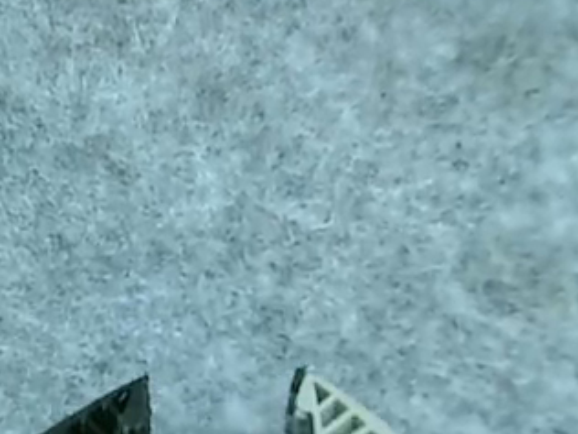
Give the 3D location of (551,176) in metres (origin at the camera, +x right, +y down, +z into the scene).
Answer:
(0.036, -0.005, 0.122)

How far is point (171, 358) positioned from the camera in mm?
127

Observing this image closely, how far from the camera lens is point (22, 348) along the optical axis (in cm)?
13.1

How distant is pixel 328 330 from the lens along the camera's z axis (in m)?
0.124

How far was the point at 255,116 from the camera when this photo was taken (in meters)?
0.127

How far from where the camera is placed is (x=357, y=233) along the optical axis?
0.409 feet

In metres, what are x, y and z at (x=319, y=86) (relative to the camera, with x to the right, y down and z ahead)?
(0.004, -0.019, 0.126)

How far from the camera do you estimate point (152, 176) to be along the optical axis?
0.423 ft

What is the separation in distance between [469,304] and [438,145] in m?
0.023

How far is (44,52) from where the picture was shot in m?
0.132

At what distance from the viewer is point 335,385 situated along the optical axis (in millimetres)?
124

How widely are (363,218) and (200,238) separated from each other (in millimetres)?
25

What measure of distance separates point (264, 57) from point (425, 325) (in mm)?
46

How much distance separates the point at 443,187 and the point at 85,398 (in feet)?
0.211

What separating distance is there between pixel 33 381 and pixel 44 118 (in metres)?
0.043

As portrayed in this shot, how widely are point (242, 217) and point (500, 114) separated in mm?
39

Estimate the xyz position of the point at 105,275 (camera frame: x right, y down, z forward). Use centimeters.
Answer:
(-2.9, 0.9, 12.9)

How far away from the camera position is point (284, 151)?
0.415 ft
